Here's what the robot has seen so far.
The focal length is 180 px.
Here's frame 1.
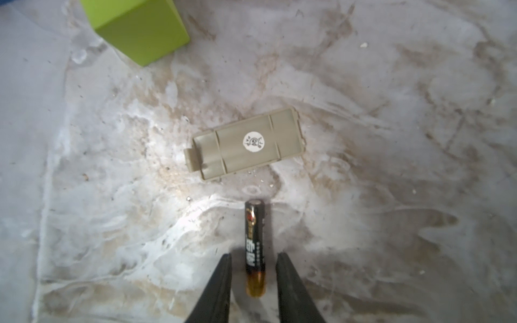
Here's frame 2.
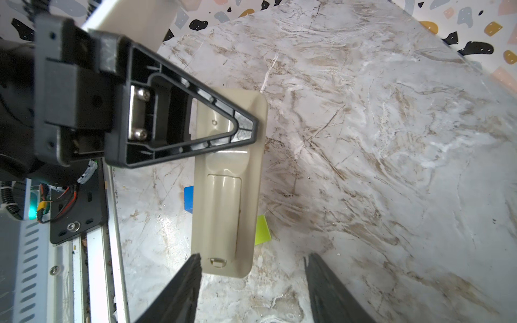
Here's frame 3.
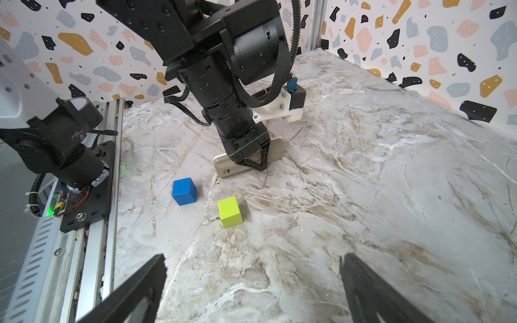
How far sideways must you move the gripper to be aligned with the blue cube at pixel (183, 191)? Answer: left: 11.2 cm
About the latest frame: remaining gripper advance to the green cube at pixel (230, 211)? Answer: 14.6 cm
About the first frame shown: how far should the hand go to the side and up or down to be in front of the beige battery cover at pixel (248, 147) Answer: left: 0.2 cm and up: 5.0 cm
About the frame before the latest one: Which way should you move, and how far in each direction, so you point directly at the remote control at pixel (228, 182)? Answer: left: 1.7 cm and up: 1.8 cm
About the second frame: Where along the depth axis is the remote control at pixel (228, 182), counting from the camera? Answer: 12.6 cm
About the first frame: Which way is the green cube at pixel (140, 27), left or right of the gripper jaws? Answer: left
